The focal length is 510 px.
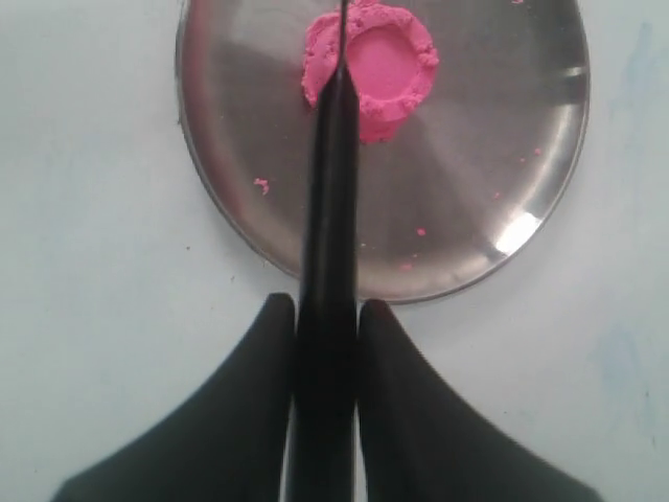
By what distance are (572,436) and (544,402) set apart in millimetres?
32

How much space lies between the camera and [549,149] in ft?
1.069

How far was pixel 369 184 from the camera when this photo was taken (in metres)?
0.301

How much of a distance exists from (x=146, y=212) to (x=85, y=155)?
4.2cm

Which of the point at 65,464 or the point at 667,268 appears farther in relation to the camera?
the point at 667,268

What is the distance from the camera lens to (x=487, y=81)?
31.7 cm

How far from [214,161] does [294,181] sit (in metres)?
0.044

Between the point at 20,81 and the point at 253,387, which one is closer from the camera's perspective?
the point at 253,387

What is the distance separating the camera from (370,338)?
97 mm

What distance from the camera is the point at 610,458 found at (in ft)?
1.149

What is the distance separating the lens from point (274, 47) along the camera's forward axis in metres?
0.284

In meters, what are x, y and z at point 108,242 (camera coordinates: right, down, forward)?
(-0.118, 0.009, 0.273)

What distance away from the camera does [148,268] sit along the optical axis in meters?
0.278

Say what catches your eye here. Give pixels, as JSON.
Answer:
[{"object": "knife", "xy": [329, 209]}]

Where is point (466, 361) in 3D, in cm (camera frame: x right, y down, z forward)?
(8.4, 8.5, 32.5)

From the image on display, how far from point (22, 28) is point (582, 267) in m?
0.355

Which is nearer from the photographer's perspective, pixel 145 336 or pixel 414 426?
pixel 414 426

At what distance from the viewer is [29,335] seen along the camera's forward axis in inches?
10.44
